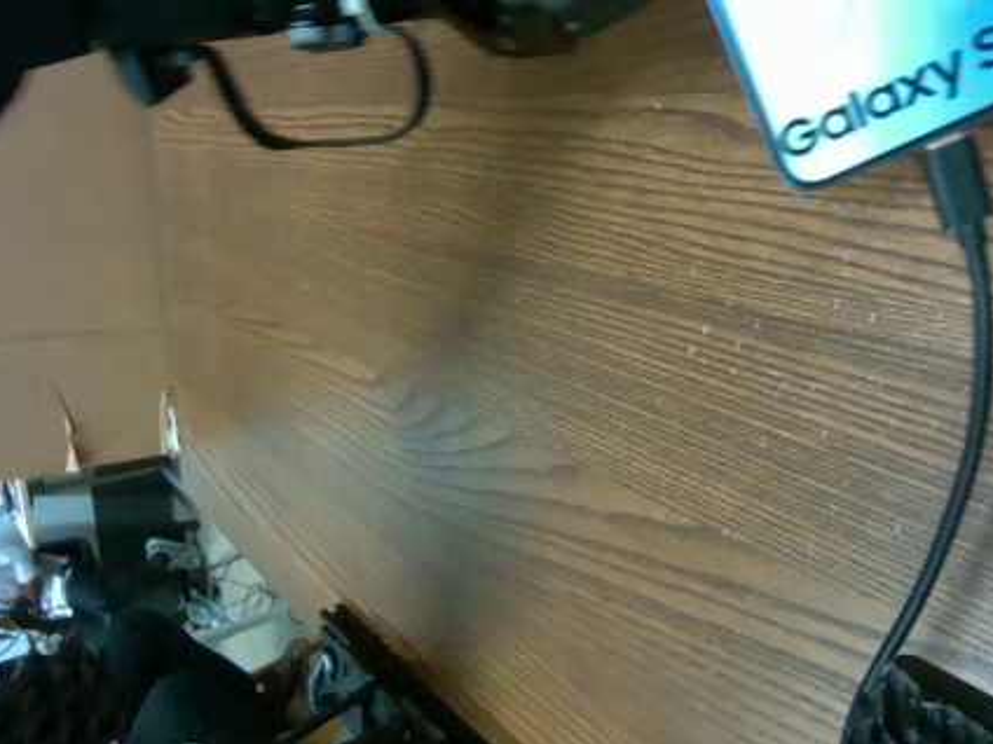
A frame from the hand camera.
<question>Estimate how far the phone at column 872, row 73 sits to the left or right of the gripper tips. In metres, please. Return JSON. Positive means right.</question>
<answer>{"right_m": 0.091}</answer>
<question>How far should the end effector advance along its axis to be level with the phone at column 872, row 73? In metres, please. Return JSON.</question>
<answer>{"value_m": 0.138}</answer>
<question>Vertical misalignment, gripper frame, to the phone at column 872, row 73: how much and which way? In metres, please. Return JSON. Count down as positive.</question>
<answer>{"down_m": -0.071}</answer>
